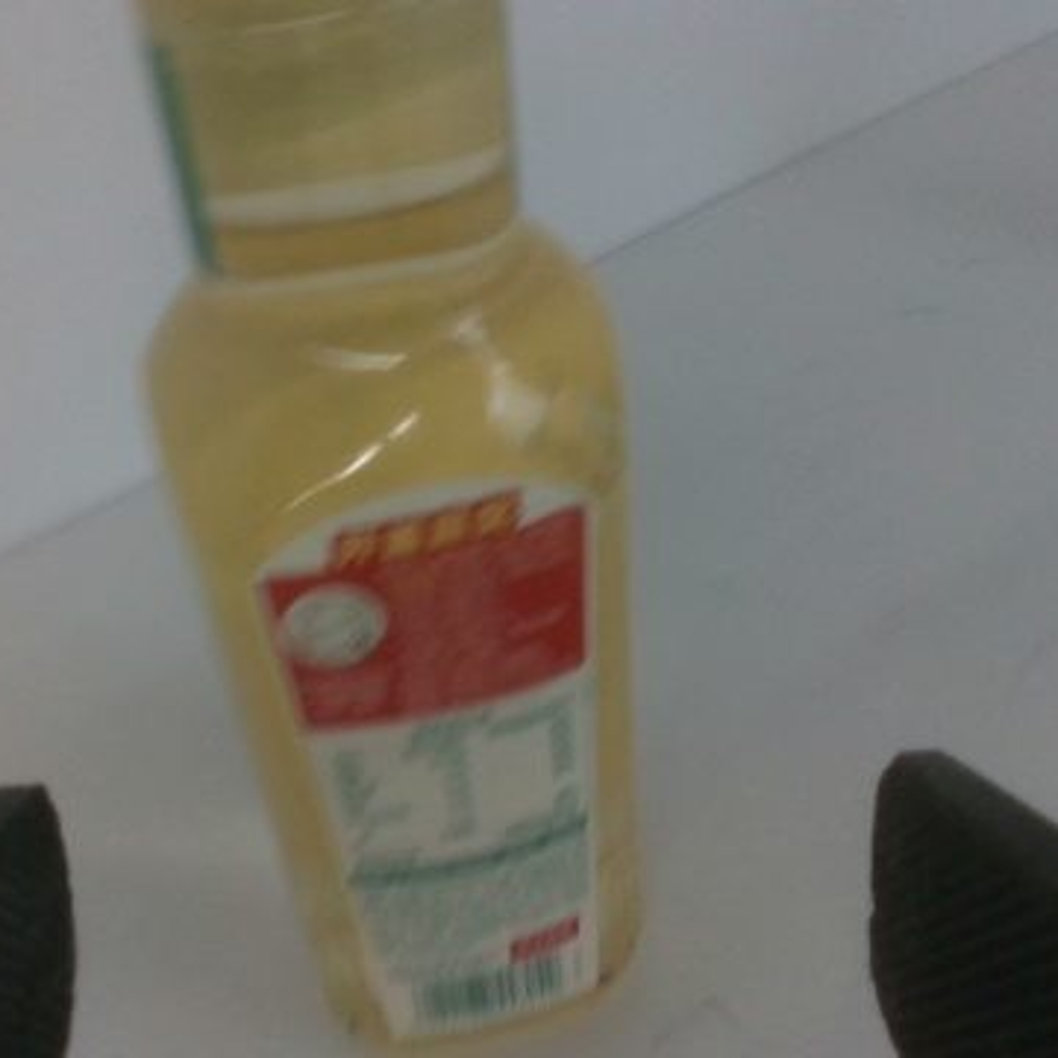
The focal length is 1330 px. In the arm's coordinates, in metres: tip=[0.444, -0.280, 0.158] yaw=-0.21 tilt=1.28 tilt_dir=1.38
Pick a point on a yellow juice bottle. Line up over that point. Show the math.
Yellow juice bottle: pixel (389, 559)
Where the gripper would land: below the picture
Offset right in the picture ≈ -0.009 m
Offset up in the picture ≈ 0.046 m
Picture right, in the arm's axes = (cos(yaw), sin(yaw)) = (cos(-0.21), sin(-0.21)) = (0.978, -0.208)
Picture up, in the arm's axes = (-sin(yaw), cos(yaw)) = (0.208, 0.978)
Move = offset right * picture right + offset up * picture up = -0.009 * (0.978, -0.208) + 0.046 * (0.208, 0.978) = (0.001, 0.047) m
Goal = tip + move = (0.444, -0.280) + (0.001, 0.047) = (0.445, -0.233) m
Length of the move = sqrt(0.001^2 + 0.047^2) = 0.047 m
Lined up before moving (within 0.02 m)? 0.047 >= 0.02, so no
